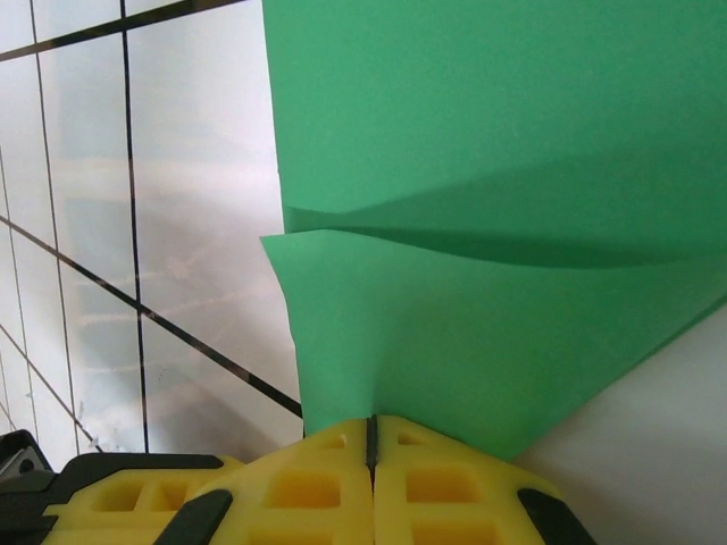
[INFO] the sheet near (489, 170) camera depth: 70 millimetres
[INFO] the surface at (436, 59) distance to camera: 74 millimetres
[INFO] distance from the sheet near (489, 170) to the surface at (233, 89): 75 millimetres
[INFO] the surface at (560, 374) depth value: 68 millimetres
